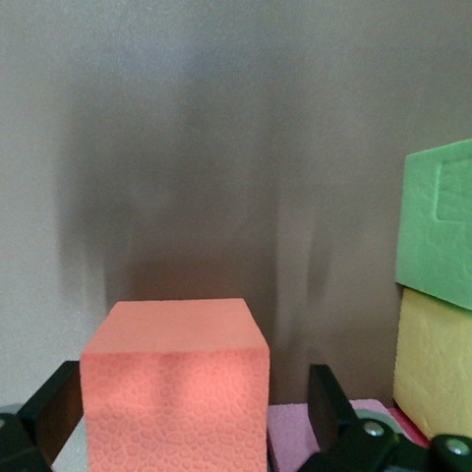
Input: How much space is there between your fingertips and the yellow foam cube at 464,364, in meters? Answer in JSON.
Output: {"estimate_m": 0.104}
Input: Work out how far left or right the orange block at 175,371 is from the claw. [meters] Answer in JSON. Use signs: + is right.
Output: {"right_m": -0.004}
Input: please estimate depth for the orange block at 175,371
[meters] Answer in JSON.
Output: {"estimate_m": 0.117}
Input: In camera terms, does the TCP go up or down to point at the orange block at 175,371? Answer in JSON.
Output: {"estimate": "up"}
